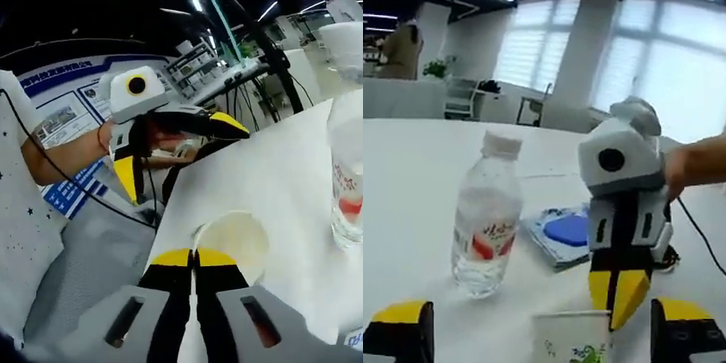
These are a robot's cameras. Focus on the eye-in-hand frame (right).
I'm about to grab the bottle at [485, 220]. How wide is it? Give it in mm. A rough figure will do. approx. 57 mm
